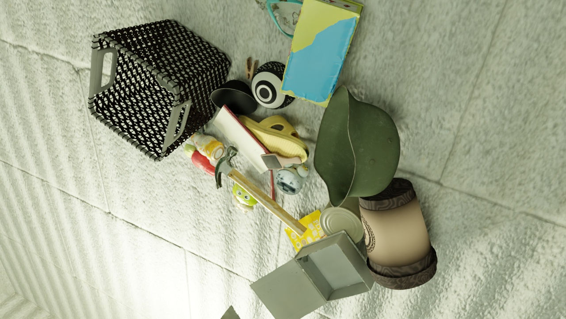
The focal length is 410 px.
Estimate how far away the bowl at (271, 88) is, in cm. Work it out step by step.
Edges: (272, 61), (272, 109)
Real span parallel to the image plane ~ 11.9 cm
Span in the image = 109 - 61 = 48 px
Depth = focal length * real span / span in the image = 410 * 11.9 / 48 = 101.6 cm
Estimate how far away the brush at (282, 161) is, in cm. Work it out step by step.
Edges: (263, 162), (300, 158)
Real span parallel to the image plane ~ 9.4 cm
Span in the image = sqrt((300 - 263)**2 + (162 - 158)**2) = 37 px
Depth = focal length * real span / span in the image = 410 * 9.4 / 37 = 104.2 cm
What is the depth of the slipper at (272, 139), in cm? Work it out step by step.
Edges: (238, 117), (306, 159)
Real span parallel to the image plane ~ 21.2 cm
Span in the image = sqrt((306 - 238)**2 + (159 - 117)**2) = 80 px
Depth = focal length * real span / span in the image = 410 * 21.2 / 80 = 108.7 cm
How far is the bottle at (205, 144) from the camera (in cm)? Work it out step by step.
Edges: (193, 134), (222, 156)
Real span parallel to the image plane ~ 10.9 cm
Span in the image = sqrt((222 - 193)**2 + (156 - 134)**2) = 36 px
Depth = focal length * real span / span in the image = 410 * 10.9 / 36 = 124.1 cm
